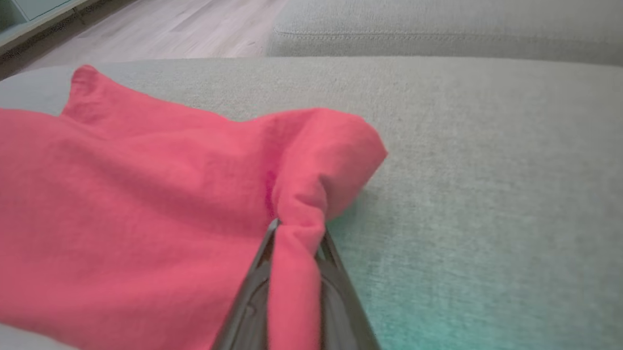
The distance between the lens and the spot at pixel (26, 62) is 154.3 cm.
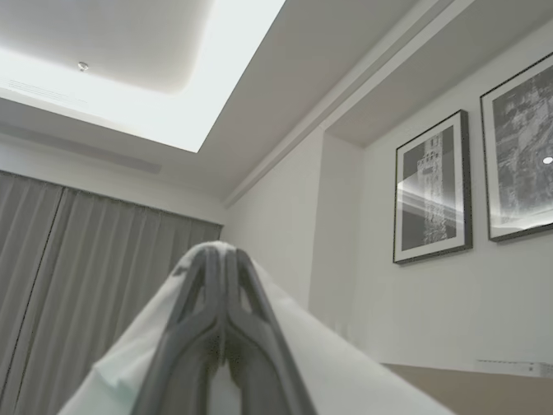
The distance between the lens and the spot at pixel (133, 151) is 335.6 cm.
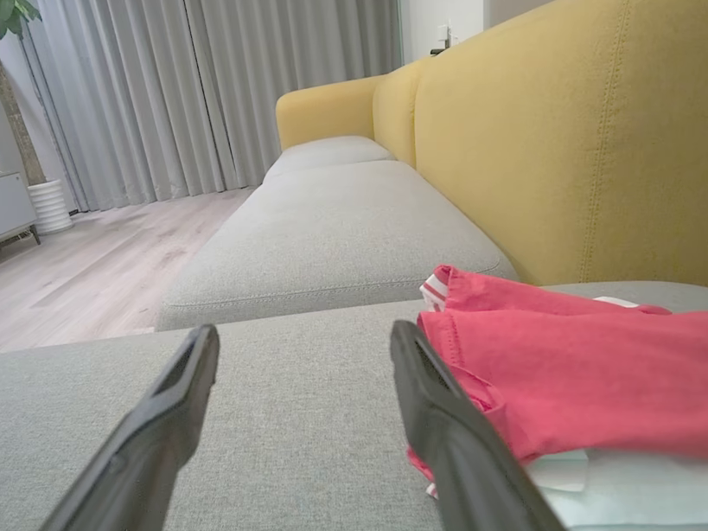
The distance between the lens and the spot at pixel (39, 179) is 285.7 cm.
